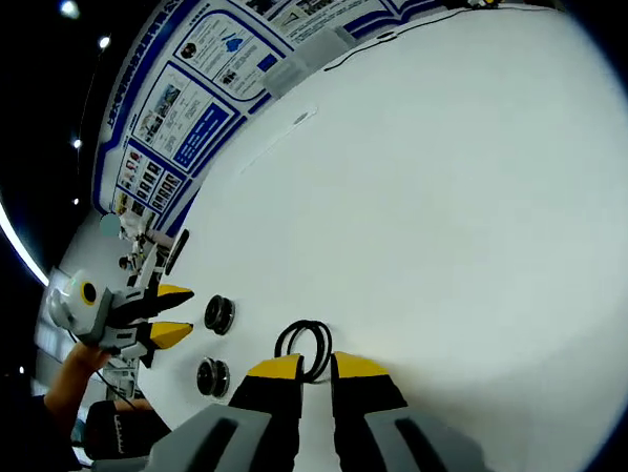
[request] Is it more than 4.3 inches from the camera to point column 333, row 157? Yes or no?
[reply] yes
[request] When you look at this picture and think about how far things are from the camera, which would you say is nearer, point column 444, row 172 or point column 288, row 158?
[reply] Of point column 444, row 172 and point column 288, row 158, nearest the camera position is point column 444, row 172.
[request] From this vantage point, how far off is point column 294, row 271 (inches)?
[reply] The distance between the lens and point column 294, row 271 is 7.6 inches.
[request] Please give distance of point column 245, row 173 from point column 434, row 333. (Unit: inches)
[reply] A string stretched from point column 245, row 173 to point column 434, row 333 would measure 19.6 inches.
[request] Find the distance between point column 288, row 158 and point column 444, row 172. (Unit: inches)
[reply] Taking depth into account, point column 288, row 158 and point column 444, row 172 are 10.5 inches apart.
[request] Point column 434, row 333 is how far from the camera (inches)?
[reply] The depth of point column 434, row 333 is 3.7 inches.
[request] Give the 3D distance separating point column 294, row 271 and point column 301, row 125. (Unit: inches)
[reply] From point column 294, row 271 to point column 301, row 125 it is 13.3 inches.
